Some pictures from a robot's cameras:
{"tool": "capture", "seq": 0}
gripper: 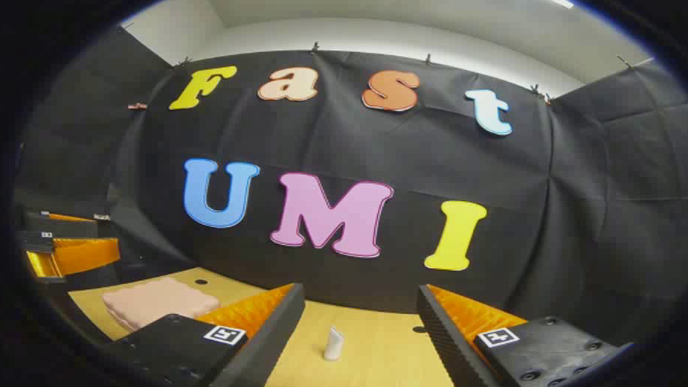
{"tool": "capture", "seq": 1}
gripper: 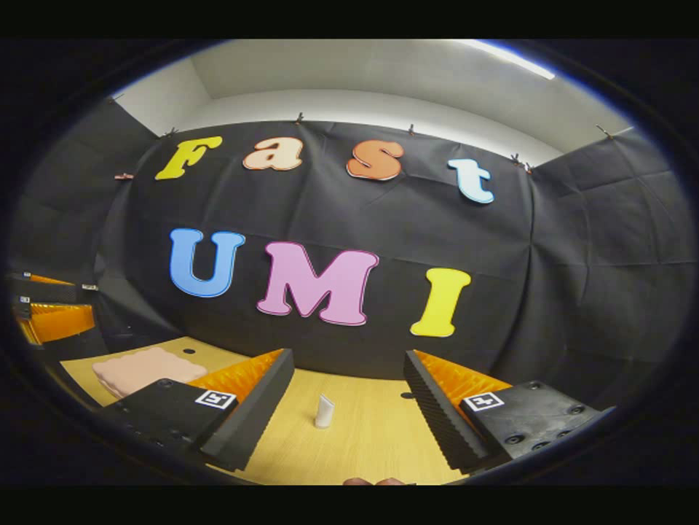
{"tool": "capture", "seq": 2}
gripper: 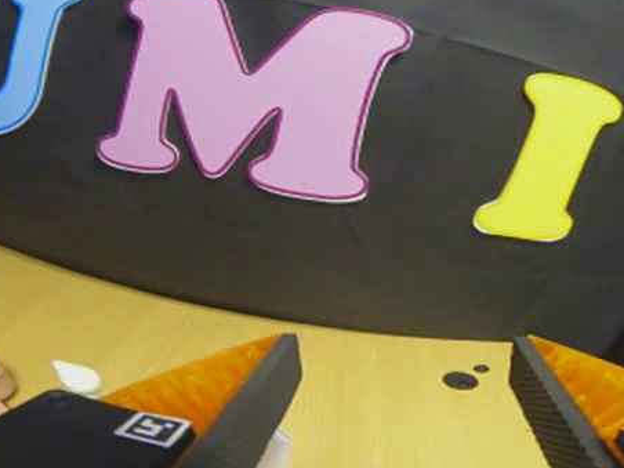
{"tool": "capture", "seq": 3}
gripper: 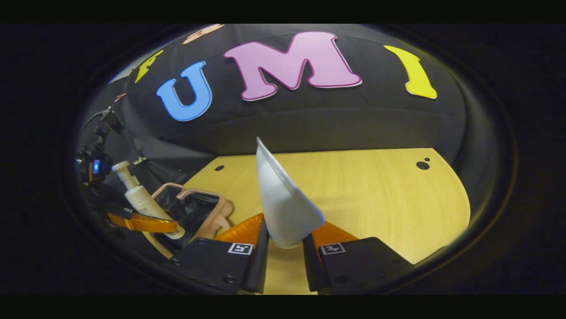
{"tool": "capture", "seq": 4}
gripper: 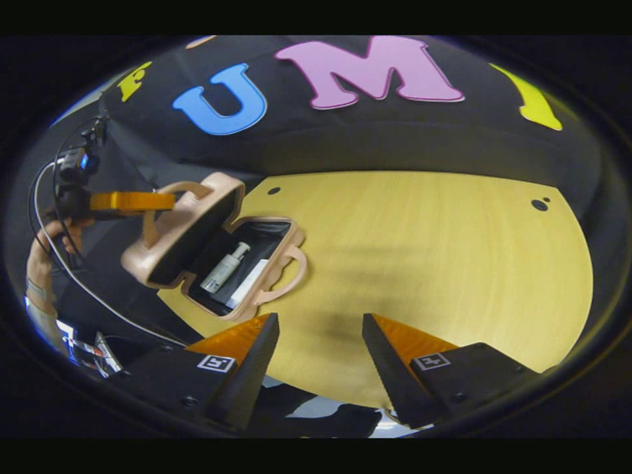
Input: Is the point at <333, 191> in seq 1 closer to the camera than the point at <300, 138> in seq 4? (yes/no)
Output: no
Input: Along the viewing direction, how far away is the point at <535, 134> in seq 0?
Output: about 67.2 centimeters
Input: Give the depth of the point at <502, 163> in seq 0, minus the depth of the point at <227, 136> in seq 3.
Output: 15.8 centimeters
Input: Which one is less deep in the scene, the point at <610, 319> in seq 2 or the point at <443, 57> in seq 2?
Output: the point at <443, 57> in seq 2
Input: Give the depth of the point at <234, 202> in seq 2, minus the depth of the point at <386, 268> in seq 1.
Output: -17.5 centimeters
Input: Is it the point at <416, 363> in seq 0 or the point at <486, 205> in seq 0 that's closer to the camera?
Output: the point at <416, 363> in seq 0
